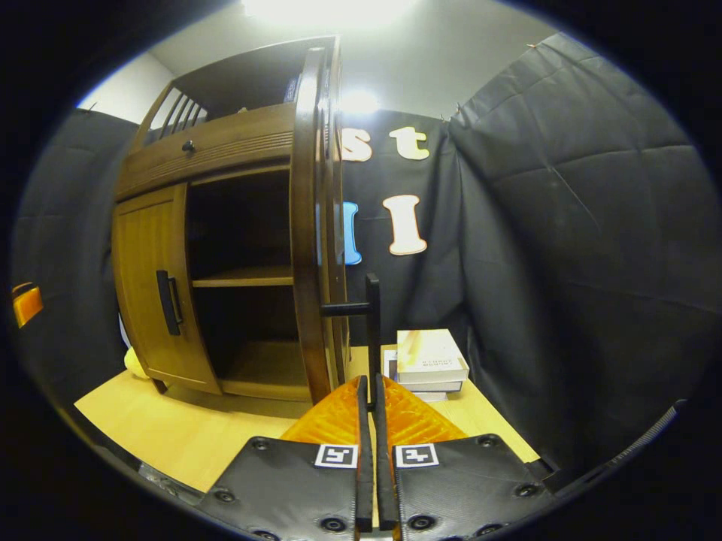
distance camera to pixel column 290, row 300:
0.768 m
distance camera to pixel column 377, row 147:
1.141 m
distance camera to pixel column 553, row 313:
0.542 m
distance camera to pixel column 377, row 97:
1.161 m
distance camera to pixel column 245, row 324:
0.758 m
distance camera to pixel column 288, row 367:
0.539 m
